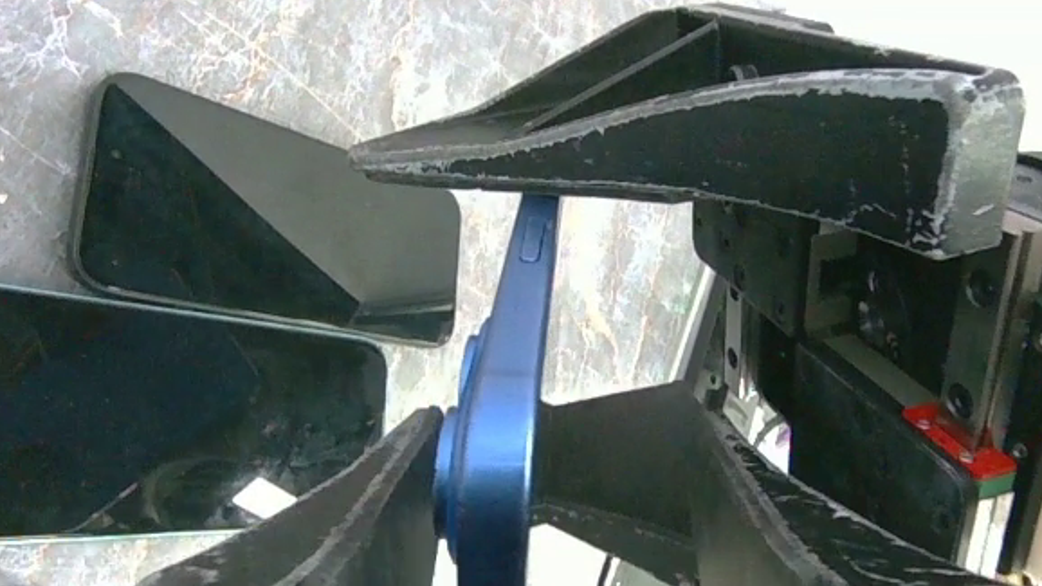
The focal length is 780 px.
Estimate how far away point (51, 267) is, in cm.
23.0
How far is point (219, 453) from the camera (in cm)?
25.7
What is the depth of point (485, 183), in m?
0.144
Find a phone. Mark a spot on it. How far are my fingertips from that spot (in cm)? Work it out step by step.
Where the fingertips would meet: pixel (572, 426), depth ≈ 14.9 cm
Phone: pixel (100, 417), depth ≈ 23.2 cm
Forward = object depth - fingertip depth = 23.2 - 14.9 = 8.3 cm
Right of the fingertips ≈ -14.2 cm
Down from the fingertips ≈ 0.8 cm
Straight-line distance = sqrt(forward^2 + right^2 + down^2) = sqrt(8.3^2 + (-14.2)^2 + 0.8^2) = 16.5 cm
